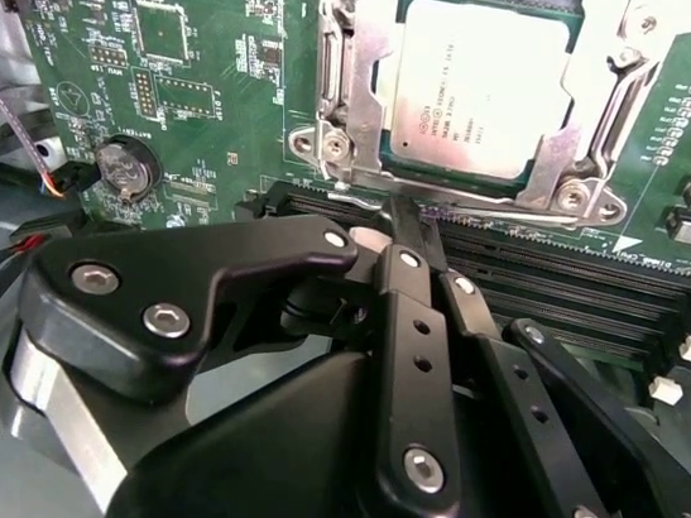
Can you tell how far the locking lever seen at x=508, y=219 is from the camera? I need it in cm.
15.2 centimeters.
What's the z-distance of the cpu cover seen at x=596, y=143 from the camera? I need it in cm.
12.6 centimeters.
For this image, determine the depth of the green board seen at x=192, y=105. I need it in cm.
16.2 centimeters.
